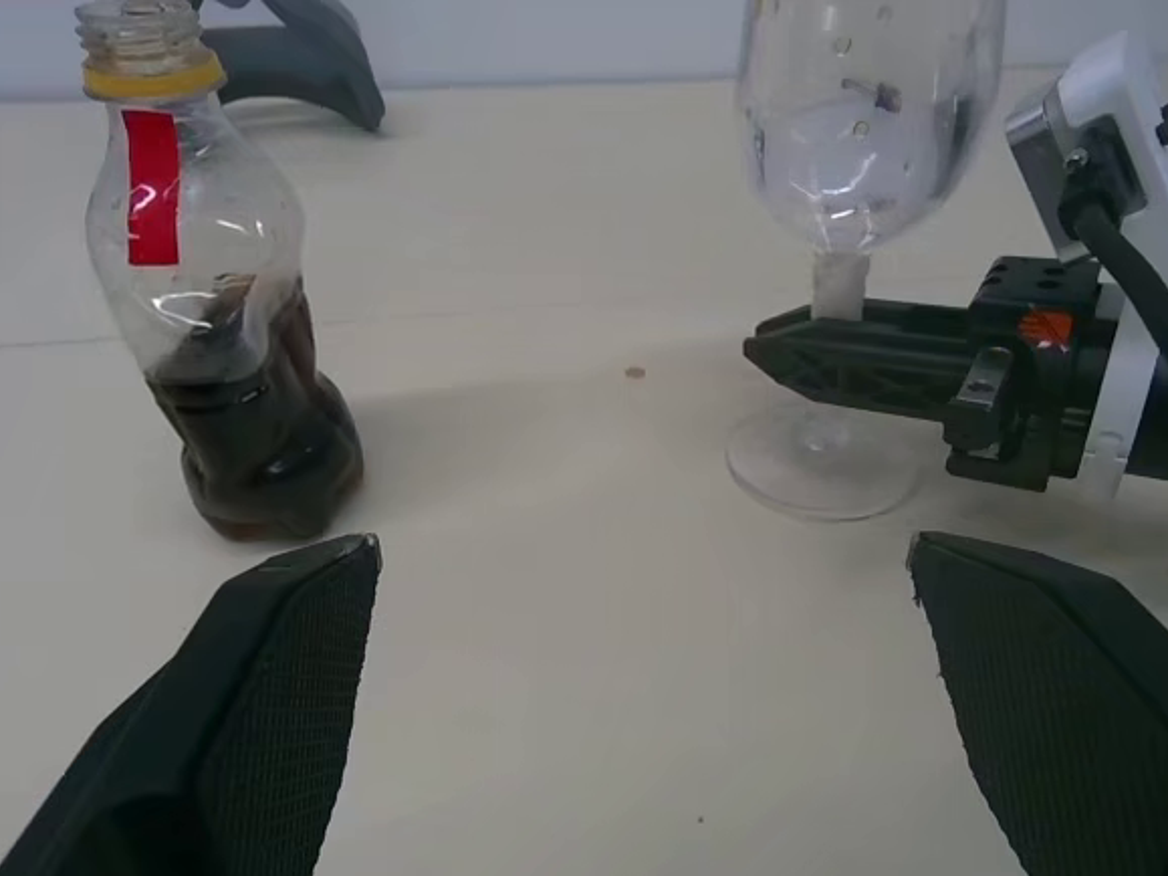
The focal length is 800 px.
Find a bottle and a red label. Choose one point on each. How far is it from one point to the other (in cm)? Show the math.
Bottle: pixel (192, 216), depth ≈ 20.3 cm
Red label: pixel (152, 136), depth ≈ 19.4 cm
Offset in the image plane ≈ 1.8 cm
Depth offset = 20.3 − 19.4 = 0.9 cm
Straight-line distance = √(offset in the image plane² + depth offset²) = √(1.8² + 0.9²) = 2.0 cm
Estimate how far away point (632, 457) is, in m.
0.30
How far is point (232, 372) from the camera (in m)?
0.23
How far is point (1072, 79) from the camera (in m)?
0.18
